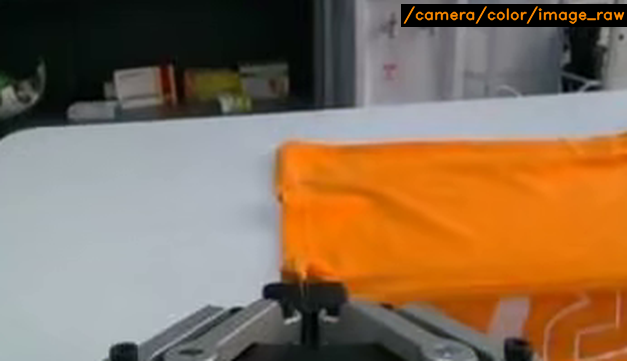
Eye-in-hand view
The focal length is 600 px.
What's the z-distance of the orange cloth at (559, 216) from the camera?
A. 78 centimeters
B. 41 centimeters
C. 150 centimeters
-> B
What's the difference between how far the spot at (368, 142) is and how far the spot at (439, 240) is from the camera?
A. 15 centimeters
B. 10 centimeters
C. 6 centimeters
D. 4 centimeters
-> A
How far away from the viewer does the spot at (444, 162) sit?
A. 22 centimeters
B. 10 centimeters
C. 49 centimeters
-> C
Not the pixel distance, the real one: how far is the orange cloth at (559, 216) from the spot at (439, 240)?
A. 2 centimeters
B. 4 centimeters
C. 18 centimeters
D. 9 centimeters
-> D
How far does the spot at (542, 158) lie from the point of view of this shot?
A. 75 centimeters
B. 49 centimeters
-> B
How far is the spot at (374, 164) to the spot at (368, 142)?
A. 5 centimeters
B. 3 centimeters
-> A
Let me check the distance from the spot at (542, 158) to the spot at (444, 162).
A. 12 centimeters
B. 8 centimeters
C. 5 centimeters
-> B
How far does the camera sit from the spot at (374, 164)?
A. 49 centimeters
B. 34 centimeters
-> A
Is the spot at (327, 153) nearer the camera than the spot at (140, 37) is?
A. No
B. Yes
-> B
